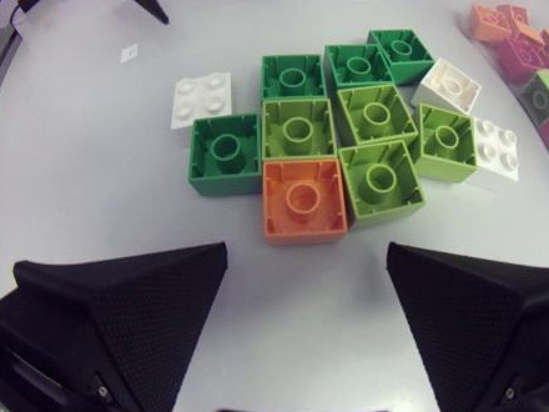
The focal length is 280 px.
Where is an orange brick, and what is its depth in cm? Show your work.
Location: (301, 200)
Opposite edges: (302, 158), (306, 242)
Size in the image = √((306 - 302)² + (242 - 158)²) = 84 px
Actual size ≈ 3.4 cm
Distance from the camera = focal length · actual size / size in the image = 280 · 3.4 / 84 = 11.3 cm
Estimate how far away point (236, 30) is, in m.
0.183
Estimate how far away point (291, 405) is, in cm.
9.5
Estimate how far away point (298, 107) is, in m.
0.131
